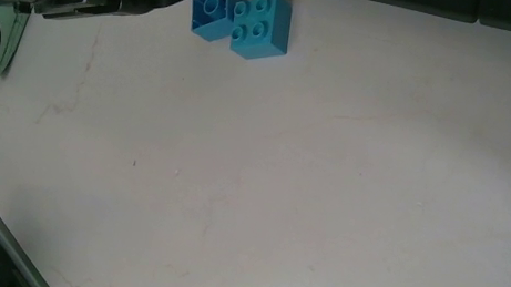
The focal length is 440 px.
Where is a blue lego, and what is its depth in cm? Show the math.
Position in the image: (263, 19)
Edges: (235, 26), (289, 26)
Size in the image = 289 − 235 = 54 px
Physical size ≈ 3.4 cm
Distance = focal length × physical size / size in the image = 440 × 3.4 / 54 = 27.7 cm
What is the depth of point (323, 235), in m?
0.25
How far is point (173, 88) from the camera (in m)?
0.33
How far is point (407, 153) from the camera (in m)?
0.23
